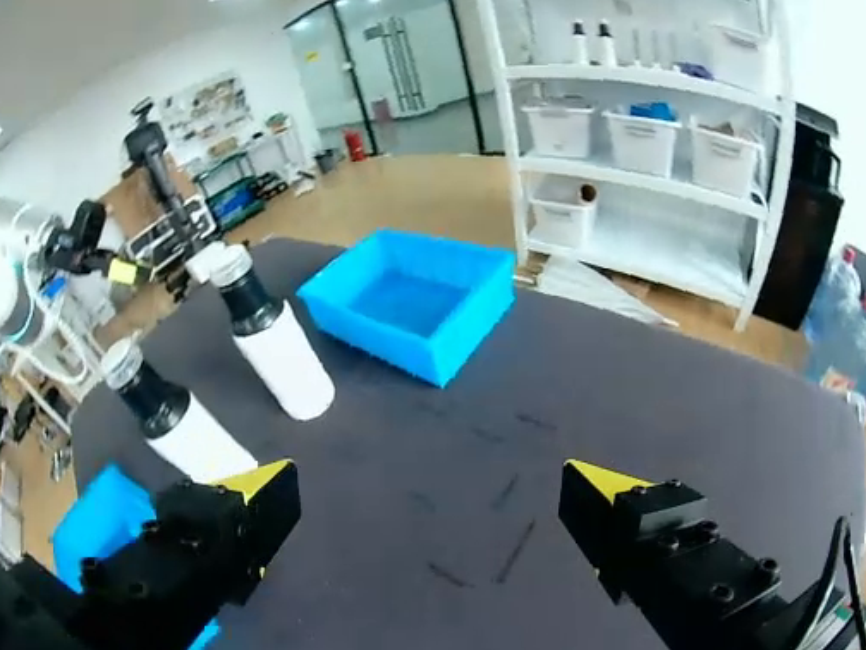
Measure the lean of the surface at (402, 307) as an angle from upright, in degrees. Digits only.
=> 89
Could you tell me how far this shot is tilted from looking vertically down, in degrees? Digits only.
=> 50
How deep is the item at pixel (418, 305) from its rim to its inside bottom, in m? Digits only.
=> 0.068
